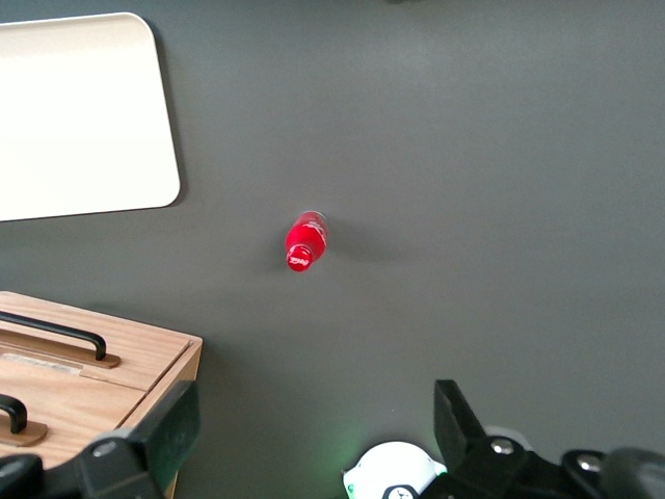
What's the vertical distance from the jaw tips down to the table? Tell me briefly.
The drop is 476 millimetres.
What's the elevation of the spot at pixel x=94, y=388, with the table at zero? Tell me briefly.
It's 173 millimetres up.
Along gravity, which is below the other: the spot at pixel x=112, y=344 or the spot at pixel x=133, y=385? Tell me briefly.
The spot at pixel x=112, y=344 is lower.
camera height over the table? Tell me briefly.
It's 613 millimetres up.
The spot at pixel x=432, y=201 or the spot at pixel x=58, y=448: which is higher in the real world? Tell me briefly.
It's the spot at pixel x=58, y=448.
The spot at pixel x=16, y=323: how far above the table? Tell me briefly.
It's 109 millimetres up.
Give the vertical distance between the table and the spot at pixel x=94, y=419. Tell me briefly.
Its height is 220 millimetres.
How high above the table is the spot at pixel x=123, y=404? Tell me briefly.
It's 190 millimetres up.
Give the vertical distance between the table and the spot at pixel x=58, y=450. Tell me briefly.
It's 262 millimetres up.
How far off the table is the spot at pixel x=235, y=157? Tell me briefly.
Its height is 0 millimetres.
